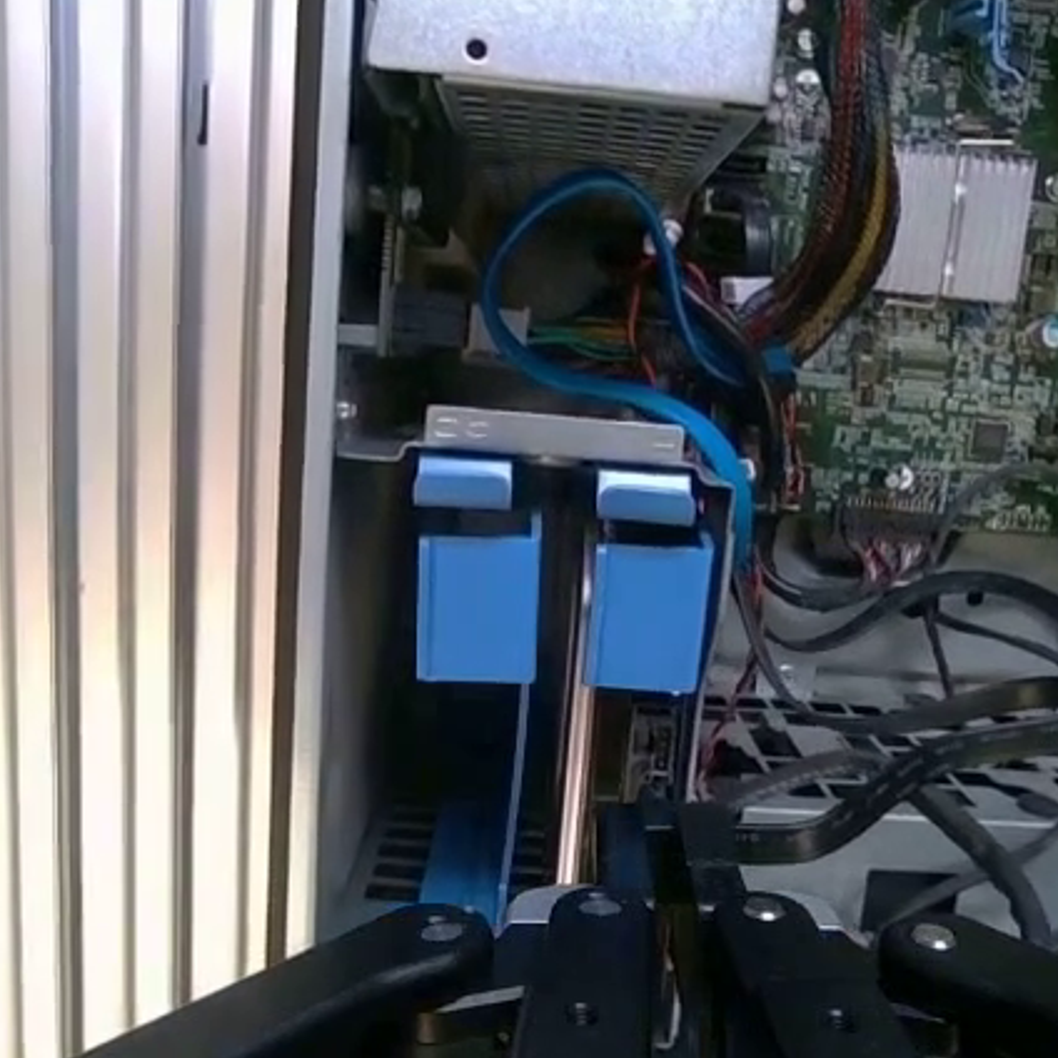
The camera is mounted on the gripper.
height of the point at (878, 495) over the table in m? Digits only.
0.028
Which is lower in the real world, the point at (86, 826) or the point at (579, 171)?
point at (86, 826)
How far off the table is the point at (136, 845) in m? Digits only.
0.000
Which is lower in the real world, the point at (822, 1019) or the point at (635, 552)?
point at (635, 552)
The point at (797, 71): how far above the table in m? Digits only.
0.031
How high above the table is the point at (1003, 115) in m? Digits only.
0.029
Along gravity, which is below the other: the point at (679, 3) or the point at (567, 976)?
point at (679, 3)
